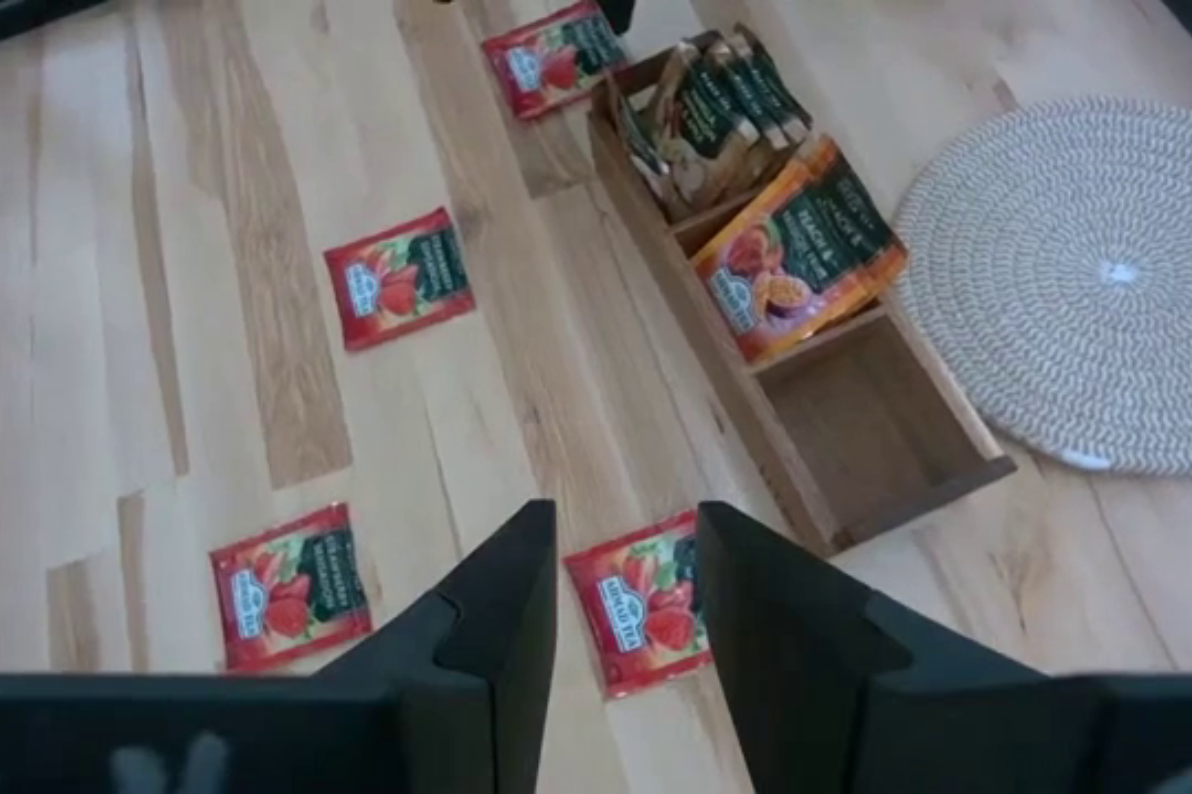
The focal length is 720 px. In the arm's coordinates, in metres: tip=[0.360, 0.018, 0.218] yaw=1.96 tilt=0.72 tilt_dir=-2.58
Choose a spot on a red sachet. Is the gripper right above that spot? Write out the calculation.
Red sachet: at (639, 601)
Spot straight below the gripper: (656, 612)
Gap right in the picture ≈ -0.008 m
Gap up in the picture ≈ 0.005 m
Picture right, in the arm's axes = (cos(yaw), sin(yaw)) = (cos(1.96), sin(1.96)) = (-0.379, 0.925)
Picture up, in the arm's axes = (-sin(yaw), cos(yaw)) = (-0.925, -0.379)
Move = gap right × picture right + gap up × picture up = -0.008 × (-0.379, 0.925) + 0.005 × (-0.925, -0.379) = (-0.002, -0.009) m
Target = tip + move = (0.360, 0.018) + (-0.002, -0.009) = (0.358, 0.009) m
Distance to move = √((-0.002)² + (-0.009)²) = 0.009 m
Lined up (within 0.02 m)? 0.009 < 0.02, so yes
